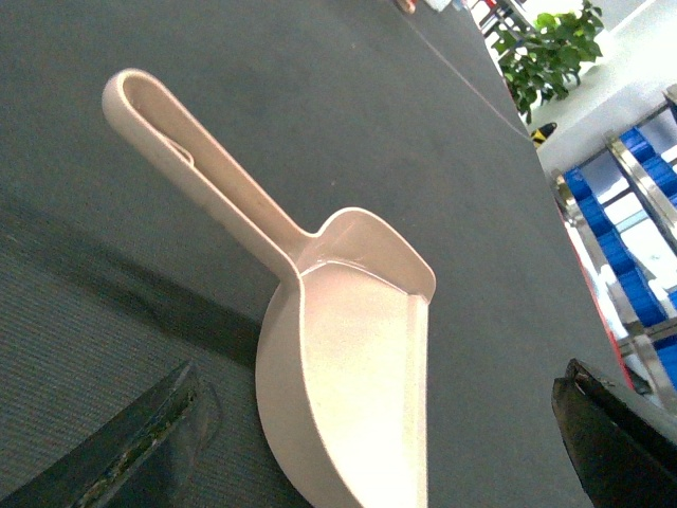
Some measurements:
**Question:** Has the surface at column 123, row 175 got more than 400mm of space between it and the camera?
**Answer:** No.

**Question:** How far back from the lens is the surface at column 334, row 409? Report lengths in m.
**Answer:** 0.286m.

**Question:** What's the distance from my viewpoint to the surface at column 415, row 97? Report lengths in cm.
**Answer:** 80.2cm.

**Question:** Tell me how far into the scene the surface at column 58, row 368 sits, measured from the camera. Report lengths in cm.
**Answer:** 19.9cm.

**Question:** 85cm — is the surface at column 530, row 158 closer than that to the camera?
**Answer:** No.

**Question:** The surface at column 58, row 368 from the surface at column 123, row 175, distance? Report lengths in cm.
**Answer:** 13.5cm.

